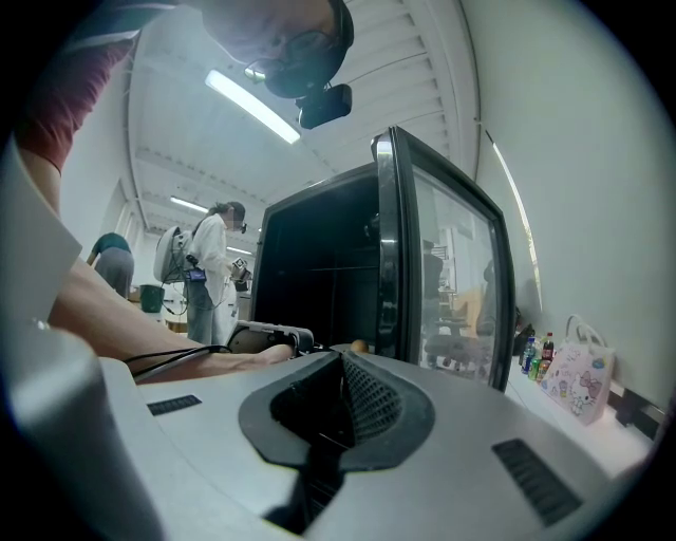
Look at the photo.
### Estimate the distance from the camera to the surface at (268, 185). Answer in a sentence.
The z-distance from the camera to the surface at (268, 185) is 2.99 m.

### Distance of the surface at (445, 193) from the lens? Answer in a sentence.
The estimated depth of the surface at (445, 193) from the camera is 0.24 m.

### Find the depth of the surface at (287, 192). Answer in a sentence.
The surface at (287, 192) appears at a camera distance of 3.27 m.

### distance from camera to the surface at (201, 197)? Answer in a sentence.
The distance from the camera to the surface at (201, 197) is 3.05 m.

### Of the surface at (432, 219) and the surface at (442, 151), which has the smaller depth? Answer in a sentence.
Comparing how far the surface at (432, 219) and the surface at (442, 151) are from the camera, the nearer is the surface at (432, 219).

